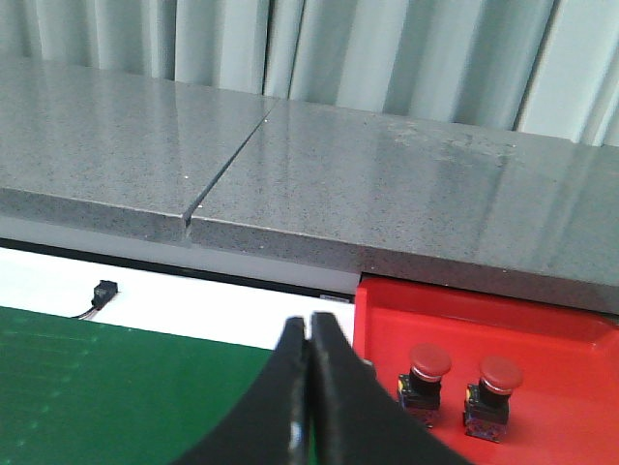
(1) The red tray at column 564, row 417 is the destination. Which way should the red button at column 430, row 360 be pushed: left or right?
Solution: Right
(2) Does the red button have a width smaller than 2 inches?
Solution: Yes
